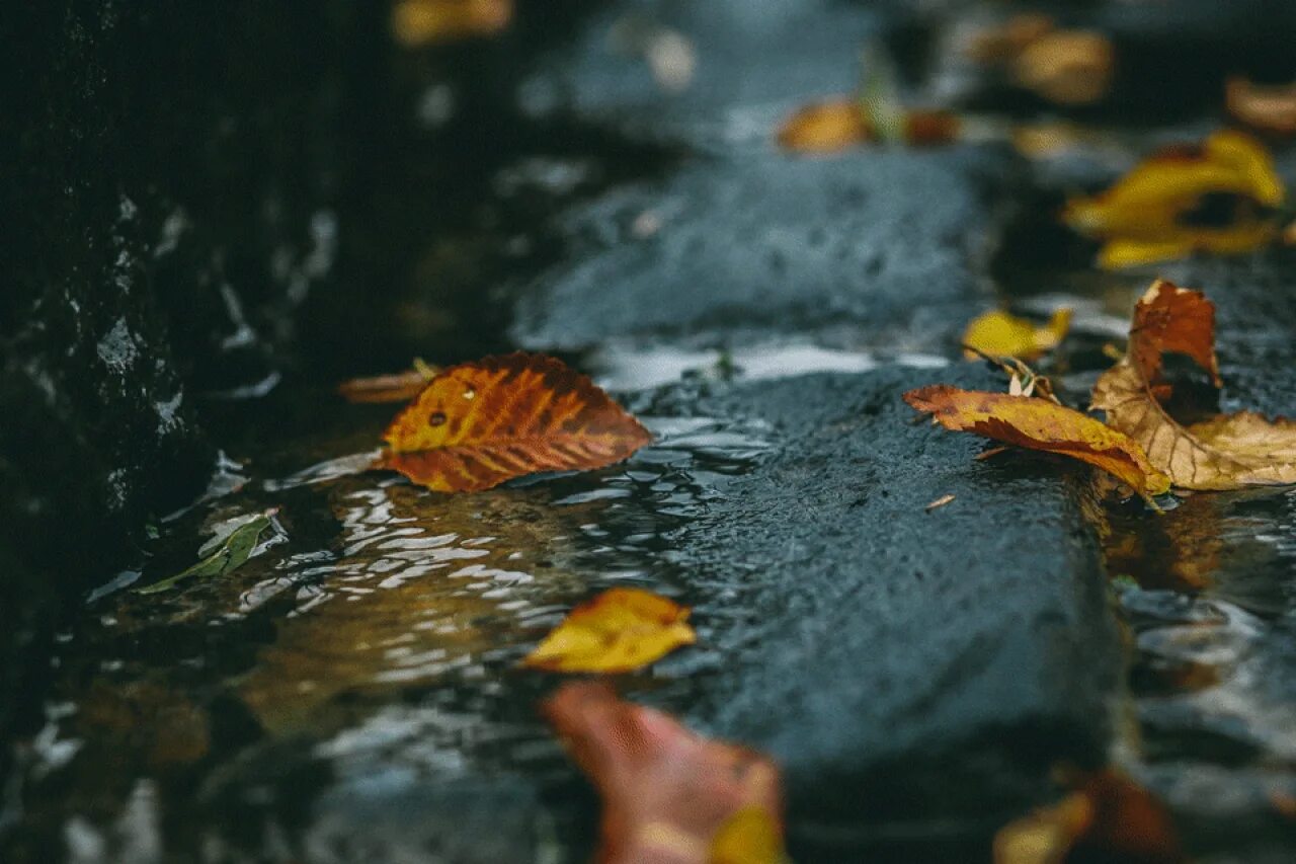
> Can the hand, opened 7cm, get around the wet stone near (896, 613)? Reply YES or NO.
NO.
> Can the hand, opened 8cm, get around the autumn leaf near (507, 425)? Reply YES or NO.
YES.
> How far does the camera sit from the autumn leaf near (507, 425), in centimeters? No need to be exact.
Around 58cm.
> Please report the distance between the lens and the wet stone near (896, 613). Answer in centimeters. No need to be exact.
Around 47cm.
